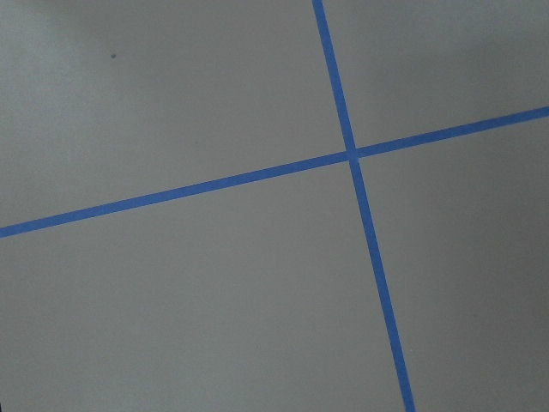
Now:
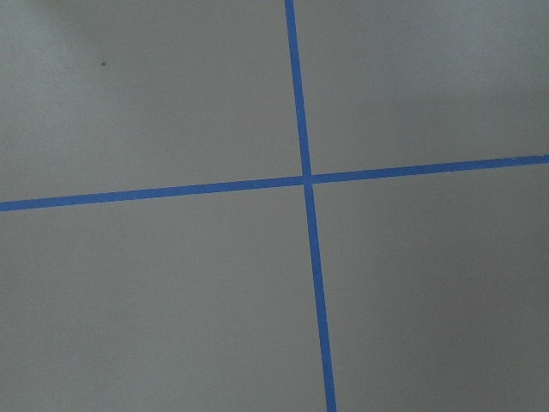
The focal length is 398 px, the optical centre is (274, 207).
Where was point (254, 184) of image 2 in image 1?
[295, 166]
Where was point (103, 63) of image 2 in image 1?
[112, 56]
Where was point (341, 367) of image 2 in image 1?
[412, 349]
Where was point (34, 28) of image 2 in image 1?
[32, 26]
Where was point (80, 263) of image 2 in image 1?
[122, 275]
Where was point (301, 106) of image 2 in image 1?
[335, 74]
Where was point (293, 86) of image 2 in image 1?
[324, 52]
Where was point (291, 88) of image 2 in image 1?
[321, 56]
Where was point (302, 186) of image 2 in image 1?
[347, 162]
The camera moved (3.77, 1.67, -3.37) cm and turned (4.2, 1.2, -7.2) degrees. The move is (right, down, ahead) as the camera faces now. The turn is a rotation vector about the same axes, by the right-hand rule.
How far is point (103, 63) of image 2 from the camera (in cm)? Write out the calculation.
In image 1: (112, 56)
Lens distortion: small
With the camera's turn undone = (112, 56) rotated by (-4.2, -1.2, 7.2) degrees = (125, 68)
Disparity in x = 125 − 103 = 22 px
Pixels from centre = 125 − 274 = -149 px
Depth = (focal length × move right − pixels from centre × move ahead) ÷ disparity = (398 × 3.77 − (-149) × (-3.37)) ÷ 22 = (1500.46 − 502.13) ÷ 22 = 998.33 ÷ 22 = 45.4 cm
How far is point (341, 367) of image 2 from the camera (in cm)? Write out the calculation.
In image 1: (412, 349)
Lens distortion: small
With the camera's turn undone = (412, 349) rotated by (-4.2, -1.2, 7.2) degrees = (386, 398)
Disparity in x = 386 − 341 = 45 px
Pixels from centre = 386 − 274 = 112 px
Depth = (focal length × move right − pixels from centre × move ahead) ÷ disparity = (398 × 3.77 − 112 × (-3.37)) ÷ 45 = (1500.46 − (-377.44)) ÷ 45 = 1877.9 ÷ 45 = 41.7 cm
